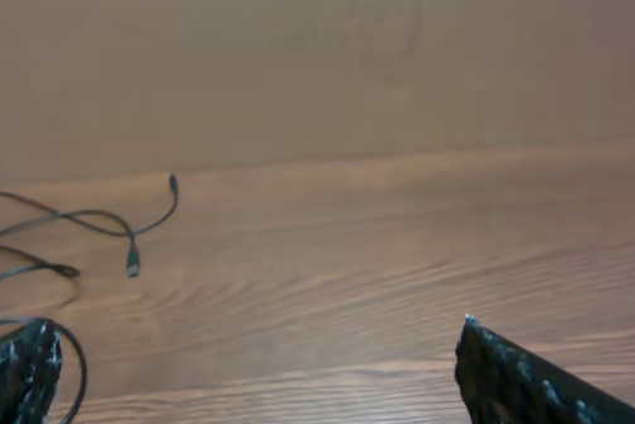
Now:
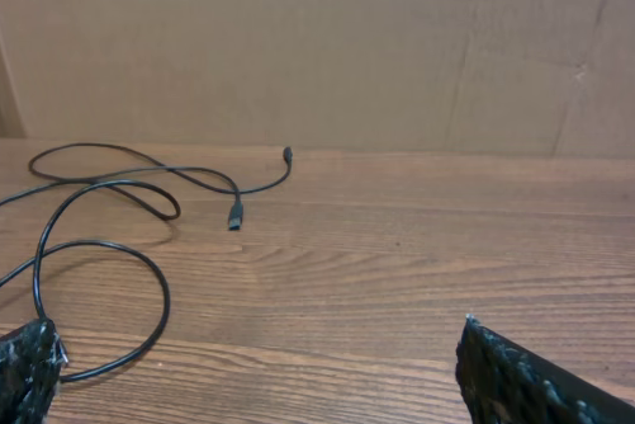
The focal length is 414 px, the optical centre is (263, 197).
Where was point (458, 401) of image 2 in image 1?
[312, 400]
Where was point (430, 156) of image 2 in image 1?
[296, 168]
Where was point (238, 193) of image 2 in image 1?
[132, 234]
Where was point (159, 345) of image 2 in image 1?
[83, 408]
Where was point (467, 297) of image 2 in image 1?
[321, 309]
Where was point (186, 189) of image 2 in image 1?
[83, 237]
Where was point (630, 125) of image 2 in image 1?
[442, 125]
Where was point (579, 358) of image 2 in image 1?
[392, 346]
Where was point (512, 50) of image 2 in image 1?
[350, 76]
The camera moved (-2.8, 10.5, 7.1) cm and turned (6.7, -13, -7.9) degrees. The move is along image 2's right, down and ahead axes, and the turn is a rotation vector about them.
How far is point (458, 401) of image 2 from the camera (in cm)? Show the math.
Same point in image 1: (312, 400)
Lens distortion: small
Corrected for the turn = (312, 400) rotated by (-6.7, 13, 7.9) degrees = (382, 489)
Disparity in y = 489 - 401 = 88 px
Pixels from centre = 489 - 197 = 292 px
Depth = (focal length * move down - pixels from centre * move ahead) / disparity = (414 * 10.5 - 292 * 7.1) / 88 = (4347 - 2073.2) / 88 = 2273.8 / 88 = 25.8 cm
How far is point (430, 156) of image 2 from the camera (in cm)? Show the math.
Same point in image 1: (296, 168)
Lens distortion: small
Corrected for the turn = (296, 168) rotated by (-6.7, 13, 7.9) degrees = (394, 228)
Disparity in y = 228 - 156 = 72 px
Pixels from centre = 228 - 197 = 31 px
Depth = (focal length * move down - pixels from centre * move ahead) / disparity = (414 * 10.5 - 31 * 7.1) / 72 = (4347 - 220.1) / 72 = 4126.9 / 72 = 57.3 cm
